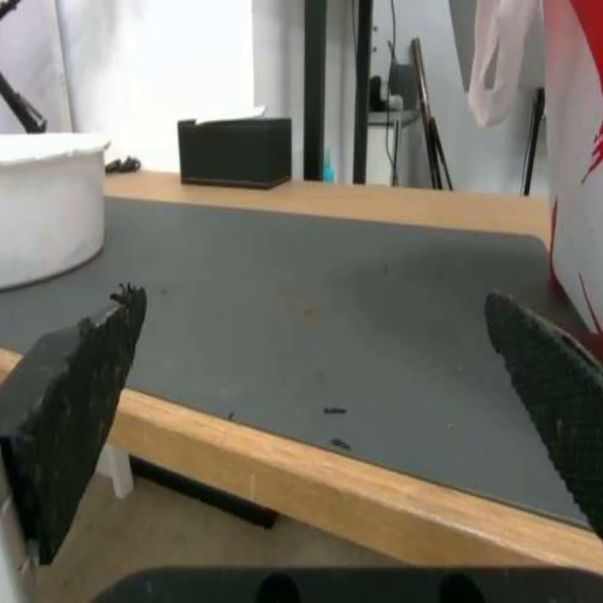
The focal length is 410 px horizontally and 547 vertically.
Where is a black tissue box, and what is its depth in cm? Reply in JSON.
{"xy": [244, 153], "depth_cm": 77.2}
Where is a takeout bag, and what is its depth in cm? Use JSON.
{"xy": [599, 249], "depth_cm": 25.6}
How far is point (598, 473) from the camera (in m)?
0.084
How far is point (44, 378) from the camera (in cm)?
8.6
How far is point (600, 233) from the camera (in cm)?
25.0
